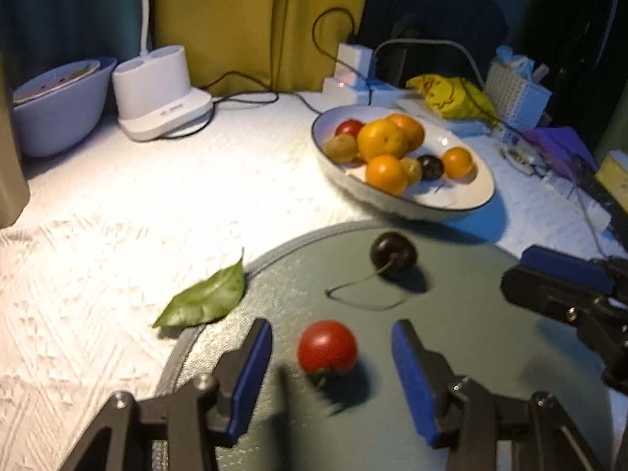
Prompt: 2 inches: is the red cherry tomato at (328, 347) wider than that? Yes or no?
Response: No

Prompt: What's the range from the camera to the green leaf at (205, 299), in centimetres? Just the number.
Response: 14.5

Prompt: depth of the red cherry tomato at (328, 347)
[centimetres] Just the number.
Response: 11.8

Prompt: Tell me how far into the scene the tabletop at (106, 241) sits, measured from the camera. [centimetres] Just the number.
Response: 15.7

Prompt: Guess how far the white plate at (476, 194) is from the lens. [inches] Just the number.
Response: 9.6

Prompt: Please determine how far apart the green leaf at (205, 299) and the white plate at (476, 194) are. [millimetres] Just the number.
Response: 237

